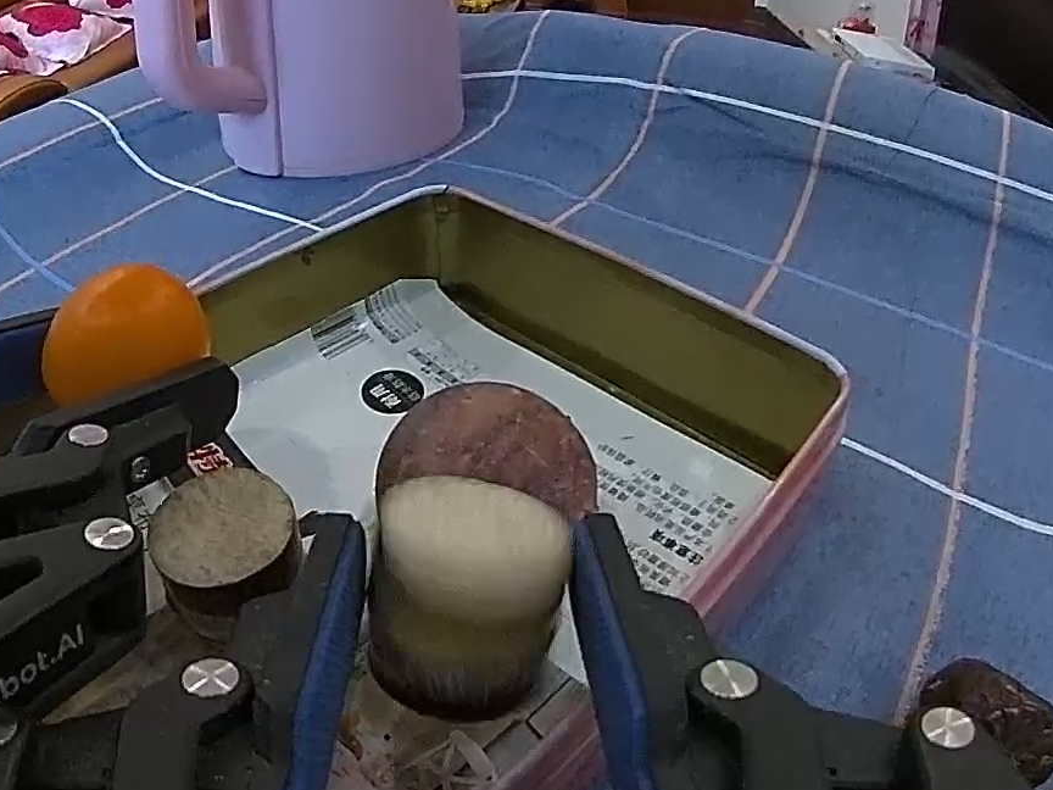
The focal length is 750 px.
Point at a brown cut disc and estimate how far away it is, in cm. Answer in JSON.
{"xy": [223, 538], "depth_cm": 14.9}
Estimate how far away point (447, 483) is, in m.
0.109
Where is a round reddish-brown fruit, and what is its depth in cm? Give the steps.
Pixel: (489, 454)
Opposite edges: (390, 433), (592, 457)
Size in the image = sqrt((592 - 390)**2 + (457 - 433)**2) = 203 px
True size ~ 4.3 cm
Depth = focal length * true size / size in the image = 750 * 4.3 / 203 = 15.9 cm
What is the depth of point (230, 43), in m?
0.326
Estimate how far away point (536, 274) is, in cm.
23.2
